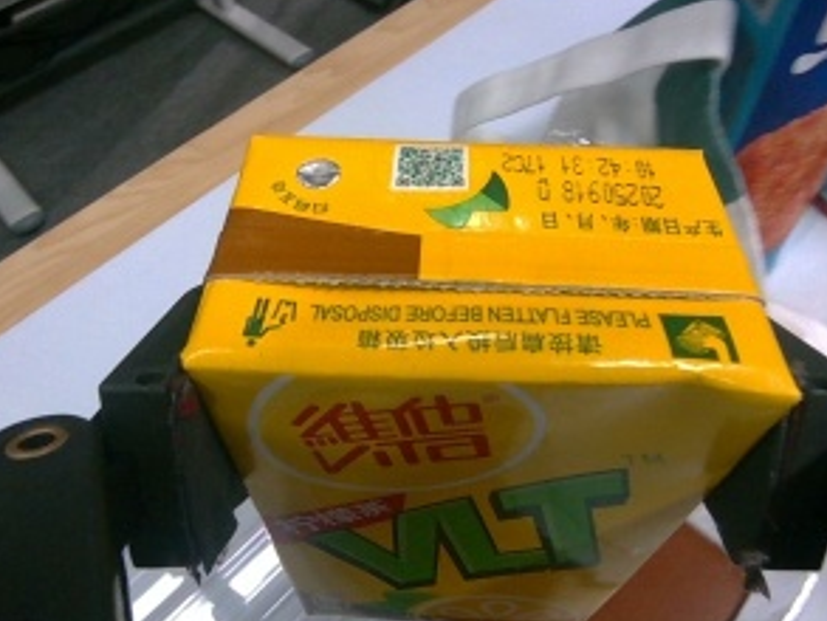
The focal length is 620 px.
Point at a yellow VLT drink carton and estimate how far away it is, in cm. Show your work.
Pixel: (486, 424)
Edges: (184, 374), (799, 393)
Span in the image = sqrt((799 - 184)^2 + (393 - 374)^2) = 615 px
Actual span ≈ 6.9 cm
Depth = focal length * actual span / span in the image = 620 * 6.9 / 615 = 7.0 cm
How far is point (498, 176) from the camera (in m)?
0.09
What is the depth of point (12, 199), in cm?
129.2
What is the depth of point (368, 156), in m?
0.09
